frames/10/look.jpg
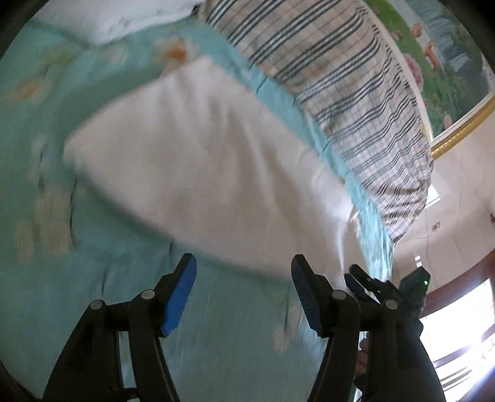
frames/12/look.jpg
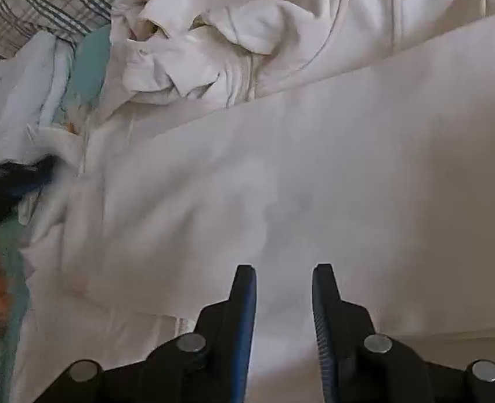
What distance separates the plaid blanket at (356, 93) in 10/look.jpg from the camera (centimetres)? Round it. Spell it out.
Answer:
thirty-seven centimetres
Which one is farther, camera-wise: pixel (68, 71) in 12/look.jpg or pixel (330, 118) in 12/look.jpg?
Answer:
pixel (68, 71) in 12/look.jpg
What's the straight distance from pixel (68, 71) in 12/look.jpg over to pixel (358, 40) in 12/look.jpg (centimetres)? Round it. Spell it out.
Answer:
fifty-three centimetres
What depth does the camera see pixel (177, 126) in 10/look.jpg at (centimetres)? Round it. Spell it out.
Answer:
seventeen centimetres
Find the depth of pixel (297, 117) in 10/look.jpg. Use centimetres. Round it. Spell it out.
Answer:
forty-three centimetres
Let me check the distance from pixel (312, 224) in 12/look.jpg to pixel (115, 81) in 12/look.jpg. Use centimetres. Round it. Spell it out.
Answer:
twenty-three centimetres
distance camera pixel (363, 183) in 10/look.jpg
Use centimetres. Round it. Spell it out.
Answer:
sixty-one centimetres
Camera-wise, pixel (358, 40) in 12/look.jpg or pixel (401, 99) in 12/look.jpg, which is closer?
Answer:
pixel (401, 99) in 12/look.jpg
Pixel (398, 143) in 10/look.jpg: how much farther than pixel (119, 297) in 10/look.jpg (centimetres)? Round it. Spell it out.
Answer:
thirty-nine centimetres
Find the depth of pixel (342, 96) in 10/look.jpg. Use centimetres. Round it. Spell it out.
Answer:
thirty-nine centimetres
